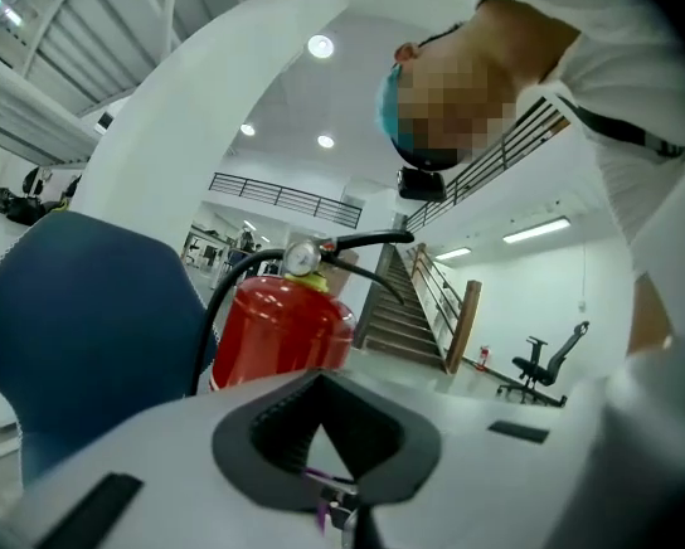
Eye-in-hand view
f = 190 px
Query: What distance separates pixel (414, 326) from the camera?
Result: 2.71 meters or so.
Query: Along the viewing direction, how far away is the staircase located at (406, 311)?
Result: Its depth is about 3.03 meters.
Query: Camera distance of pixel (247, 139)?
Result: The depth is 5.52 meters.
Query: How far off is pixel (446, 265) from whoever took this picture?
Result: That's 4.54 meters.
